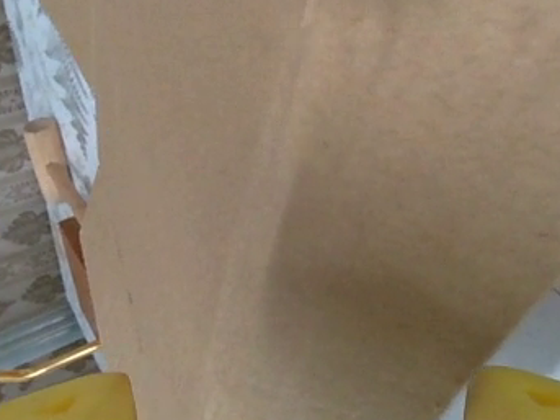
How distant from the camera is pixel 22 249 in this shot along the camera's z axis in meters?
0.850

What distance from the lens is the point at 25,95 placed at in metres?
0.640

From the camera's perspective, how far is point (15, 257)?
0.855 m

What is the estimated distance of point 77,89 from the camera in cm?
42.5

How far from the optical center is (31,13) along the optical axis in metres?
0.479

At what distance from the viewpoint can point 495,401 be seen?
8.3 cm

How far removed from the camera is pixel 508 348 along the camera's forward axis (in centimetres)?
14.6

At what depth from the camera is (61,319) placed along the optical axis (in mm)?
980
